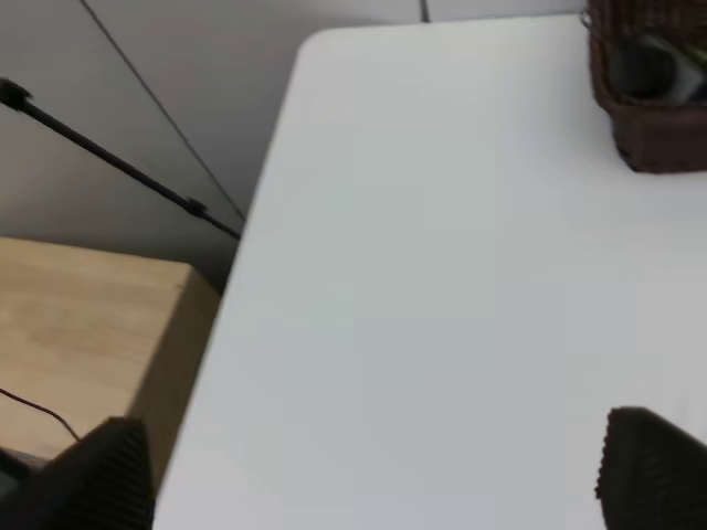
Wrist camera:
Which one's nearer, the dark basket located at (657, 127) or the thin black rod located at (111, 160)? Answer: That would be the dark basket.
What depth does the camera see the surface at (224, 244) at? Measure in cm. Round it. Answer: The surface at (224, 244) sits about 120 centimeters away.
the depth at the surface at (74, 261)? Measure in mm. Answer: It's about 1067 millimeters away.
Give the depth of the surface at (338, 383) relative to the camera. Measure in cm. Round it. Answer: About 51 centimeters.
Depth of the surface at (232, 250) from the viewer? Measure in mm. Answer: Approximately 1217 millimeters.
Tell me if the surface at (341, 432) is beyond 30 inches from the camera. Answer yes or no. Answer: no
